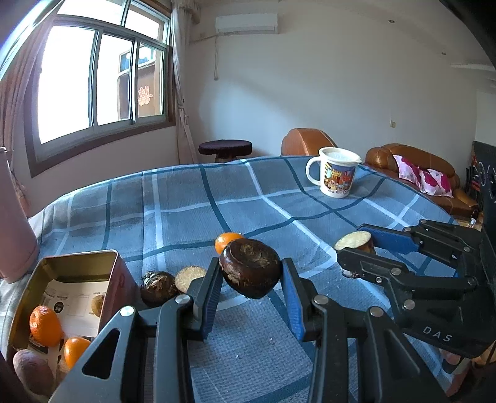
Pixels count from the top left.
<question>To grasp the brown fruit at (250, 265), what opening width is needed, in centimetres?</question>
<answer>3.6 cm</answer>
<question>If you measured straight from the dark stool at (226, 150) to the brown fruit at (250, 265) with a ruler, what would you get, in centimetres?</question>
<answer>202.2 cm</answer>
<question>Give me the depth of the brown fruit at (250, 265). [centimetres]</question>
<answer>10.4 cm</answer>
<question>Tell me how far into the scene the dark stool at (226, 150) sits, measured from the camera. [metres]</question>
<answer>1.979 m</answer>
